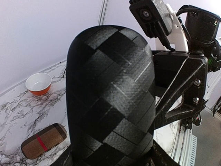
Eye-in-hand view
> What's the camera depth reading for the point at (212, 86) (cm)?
~36.6 cm
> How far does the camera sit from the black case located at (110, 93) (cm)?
~6.2 cm
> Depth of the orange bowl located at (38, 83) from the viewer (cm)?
~44.5 cm
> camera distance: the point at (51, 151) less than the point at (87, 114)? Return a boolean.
false
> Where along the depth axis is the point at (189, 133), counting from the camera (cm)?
~44.1 cm
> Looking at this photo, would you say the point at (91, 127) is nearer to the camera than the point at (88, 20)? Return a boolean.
true
